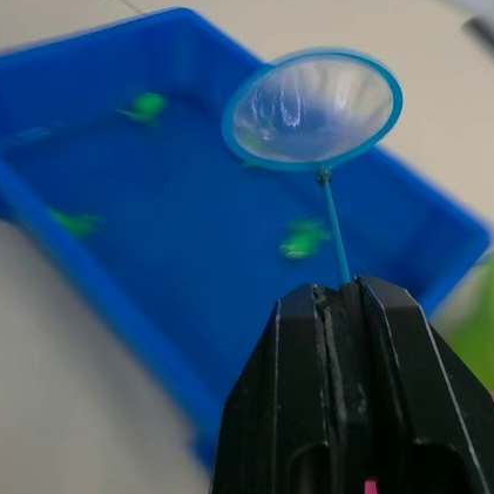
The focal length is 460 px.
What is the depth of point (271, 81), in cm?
19.4
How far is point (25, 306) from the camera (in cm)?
25.5
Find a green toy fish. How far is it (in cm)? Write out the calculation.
Position in the image: (302, 245)
Endpoints: (292, 232), (317, 253)
Span in pixels = √((317 − 292)² + (253 − 232)²) = 33 px
Actual span ≈ 2.2 cm
Depth = focal length × actual span ÷ span in pixels = 460 × 2.2 ÷ 33 = 30.7 cm
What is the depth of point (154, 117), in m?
0.35
